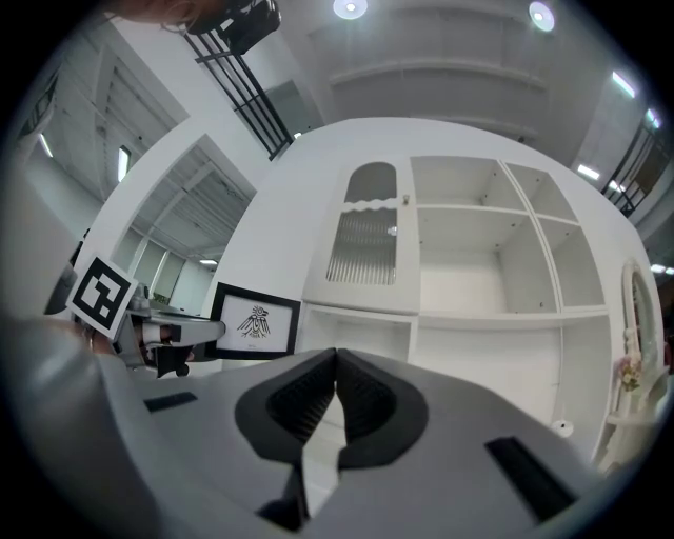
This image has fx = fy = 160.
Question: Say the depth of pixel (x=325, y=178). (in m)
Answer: From the viewpoint of this photo, pixel (x=325, y=178) is 1.092 metres away.

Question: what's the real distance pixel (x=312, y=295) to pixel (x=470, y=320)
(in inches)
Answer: The estimated distance from pixel (x=470, y=320) to pixel (x=312, y=295) is 15.4 inches.

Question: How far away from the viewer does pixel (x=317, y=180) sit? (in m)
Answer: From the viewpoint of this photo, pixel (x=317, y=180) is 1.117 metres away.

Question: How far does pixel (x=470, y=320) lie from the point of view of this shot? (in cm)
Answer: The depth of pixel (x=470, y=320) is 29.3 centimetres.

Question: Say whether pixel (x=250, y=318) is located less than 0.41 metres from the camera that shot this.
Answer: Yes.

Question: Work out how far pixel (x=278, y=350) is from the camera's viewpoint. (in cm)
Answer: Pixel (x=278, y=350) lies at roughly 24.5 centimetres from the camera.

